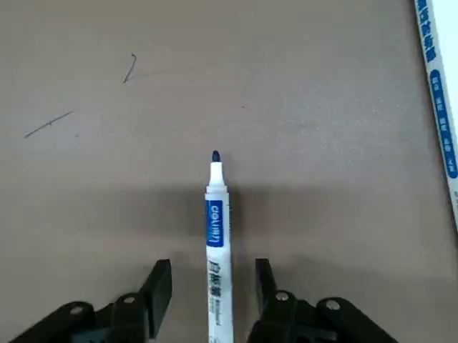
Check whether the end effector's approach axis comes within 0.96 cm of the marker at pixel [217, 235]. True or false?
false

